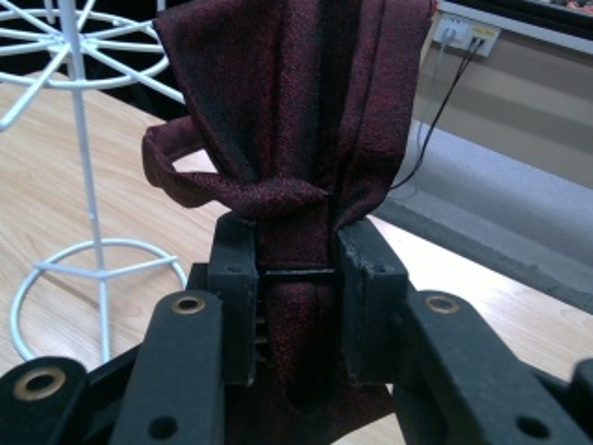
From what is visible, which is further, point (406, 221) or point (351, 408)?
point (406, 221)

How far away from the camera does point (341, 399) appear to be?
9.6cm

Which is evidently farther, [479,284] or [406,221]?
[406,221]

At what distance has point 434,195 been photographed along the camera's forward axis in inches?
65.41

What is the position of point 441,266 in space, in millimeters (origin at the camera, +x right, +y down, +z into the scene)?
(147, 45, 426)

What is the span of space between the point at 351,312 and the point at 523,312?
378 mm

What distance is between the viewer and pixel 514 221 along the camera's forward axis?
1634 millimetres

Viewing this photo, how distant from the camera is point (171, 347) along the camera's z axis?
59 mm

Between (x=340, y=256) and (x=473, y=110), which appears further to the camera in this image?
(x=473, y=110)

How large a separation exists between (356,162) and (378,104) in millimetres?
13

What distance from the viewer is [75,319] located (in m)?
0.297

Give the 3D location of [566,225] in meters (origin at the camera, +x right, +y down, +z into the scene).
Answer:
(1.049, 0.011, 1.671)

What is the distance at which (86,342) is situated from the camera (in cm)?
28.6

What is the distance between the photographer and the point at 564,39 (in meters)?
1.120

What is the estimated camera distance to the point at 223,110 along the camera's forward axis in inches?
3.54

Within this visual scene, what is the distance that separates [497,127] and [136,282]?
1.323 m

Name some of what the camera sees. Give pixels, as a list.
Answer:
- dark red bow tie [288, 139]

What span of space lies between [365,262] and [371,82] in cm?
3.7
